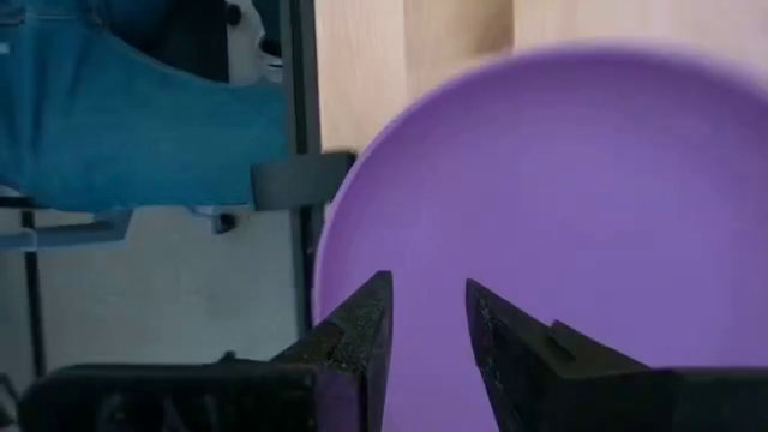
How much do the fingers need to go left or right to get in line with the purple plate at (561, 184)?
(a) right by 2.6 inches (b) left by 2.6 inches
a
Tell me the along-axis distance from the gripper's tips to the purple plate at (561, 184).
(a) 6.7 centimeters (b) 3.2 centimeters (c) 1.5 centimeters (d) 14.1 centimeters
a
